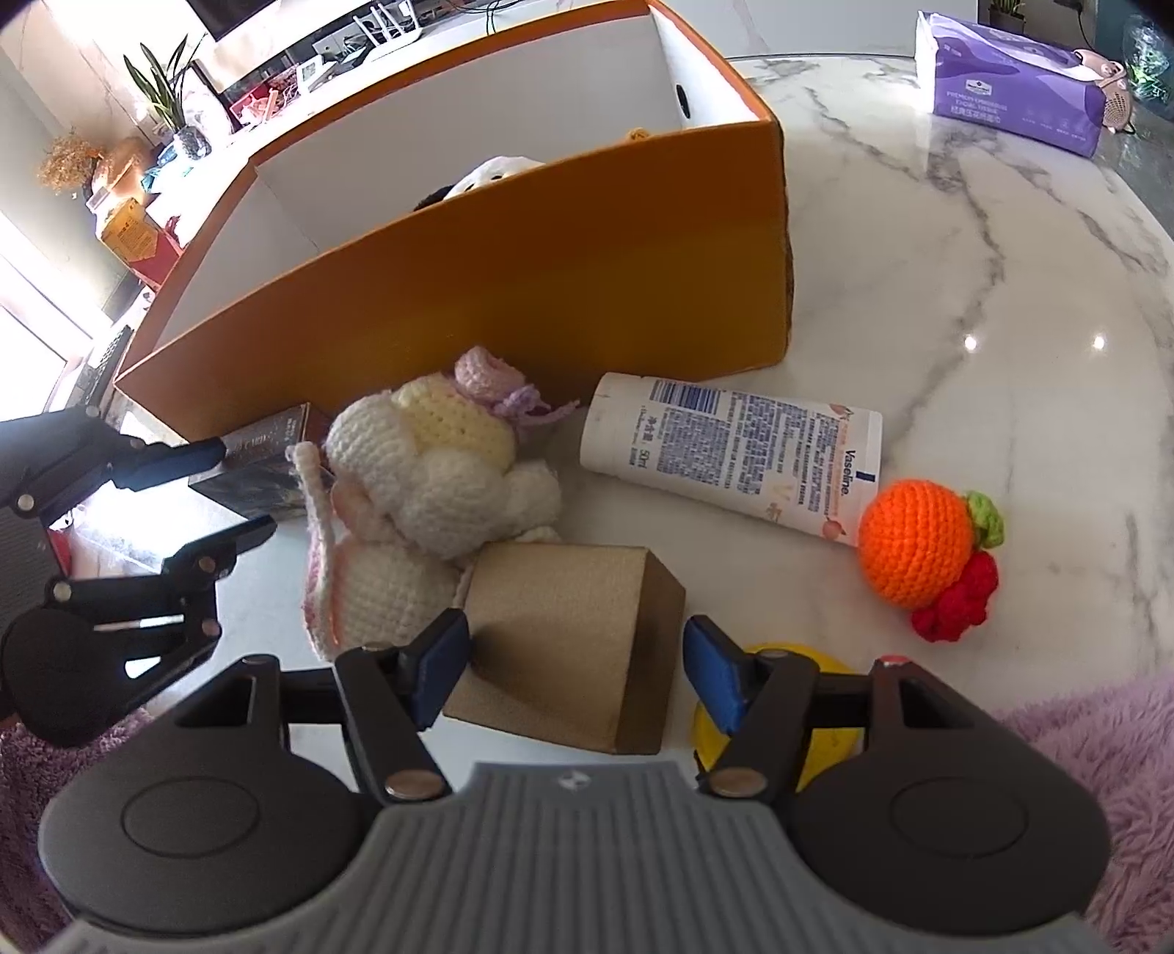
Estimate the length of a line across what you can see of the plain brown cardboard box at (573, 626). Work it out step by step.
Actual span ~ 4.9 cm
Endpoints: (549, 742), (591, 544)
Span in pixels = sqrt((591 - 549)**2 + (742 - 544)**2) = 202 px
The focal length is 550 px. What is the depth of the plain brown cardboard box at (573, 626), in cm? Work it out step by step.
Depth = focal length * actual span / span in pixels = 550 * 4.9 / 202 = 13.3 cm
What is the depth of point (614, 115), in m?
0.298
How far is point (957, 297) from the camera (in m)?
0.211
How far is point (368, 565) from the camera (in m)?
0.161
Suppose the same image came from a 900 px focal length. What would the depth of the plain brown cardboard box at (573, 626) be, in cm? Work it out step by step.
Depth = focal length * actual span / span in pixels = 900 * 4.9 / 202 = 21.8 cm
